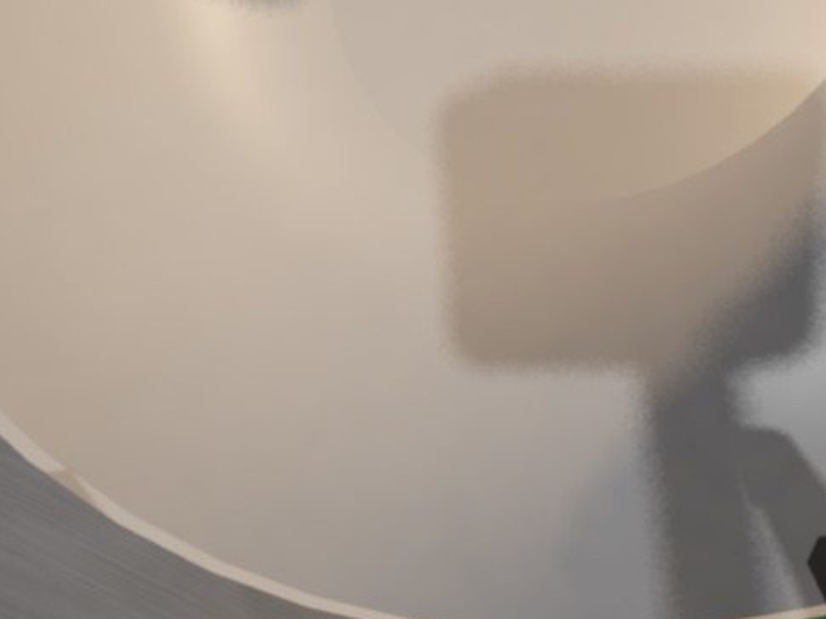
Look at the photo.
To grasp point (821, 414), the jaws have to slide right.
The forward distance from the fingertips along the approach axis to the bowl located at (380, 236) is 0.070 m.
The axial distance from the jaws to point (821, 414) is 0.052 m.
